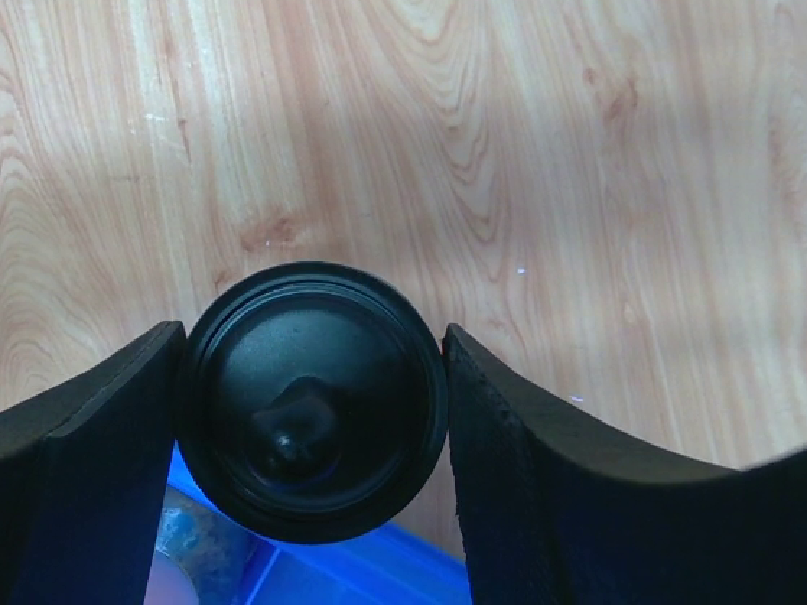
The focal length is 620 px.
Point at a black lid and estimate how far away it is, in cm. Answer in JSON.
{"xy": [312, 381], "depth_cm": 12.5}
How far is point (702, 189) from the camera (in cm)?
30.0
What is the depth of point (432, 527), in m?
0.280
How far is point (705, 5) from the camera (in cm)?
30.9
